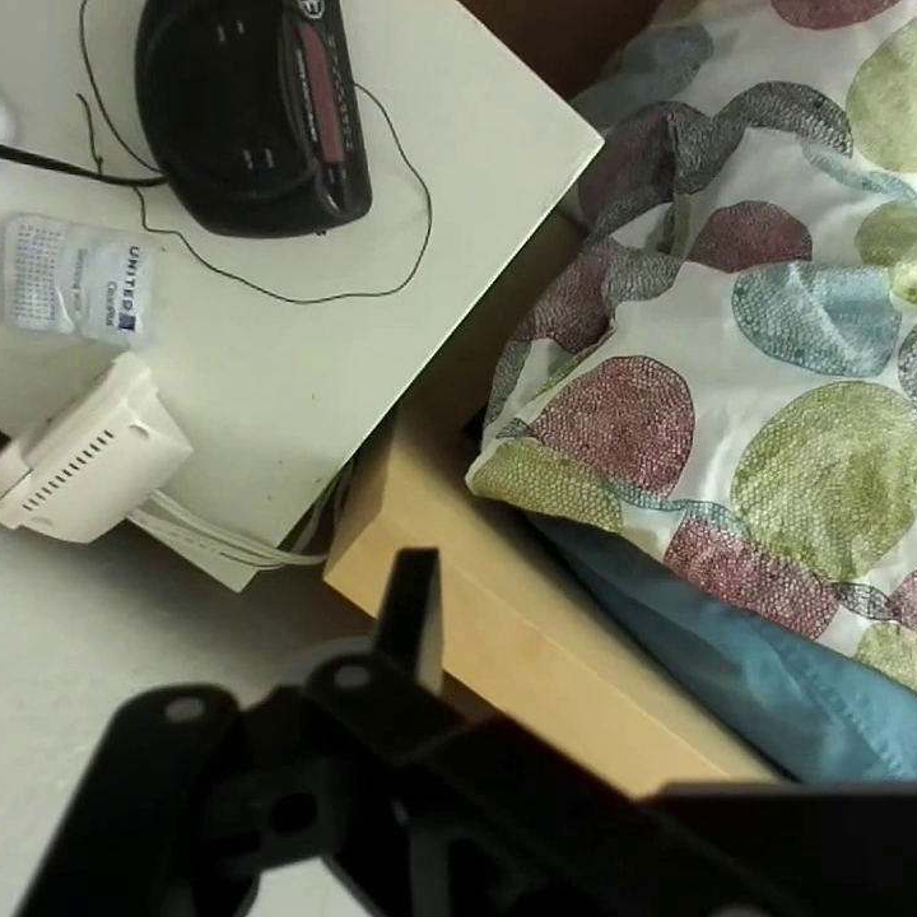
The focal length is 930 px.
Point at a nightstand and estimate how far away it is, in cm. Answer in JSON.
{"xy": [274, 383], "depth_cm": 54.9}
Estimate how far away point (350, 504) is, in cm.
57.1
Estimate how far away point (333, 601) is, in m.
0.735
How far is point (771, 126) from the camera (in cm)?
81.4
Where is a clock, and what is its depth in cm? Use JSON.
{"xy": [248, 121], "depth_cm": 47.2}
